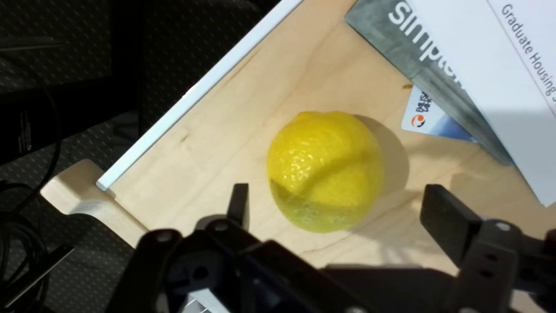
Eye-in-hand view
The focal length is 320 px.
depth at the spot at x=470, y=161 = 22cm
depth at the small card seen at x=430, y=115 = 21cm
camera range to the spot at x=179, y=193 = 23cm
measured distance the small card seen at x=430, y=115 to the spot at x=429, y=270 = 14cm
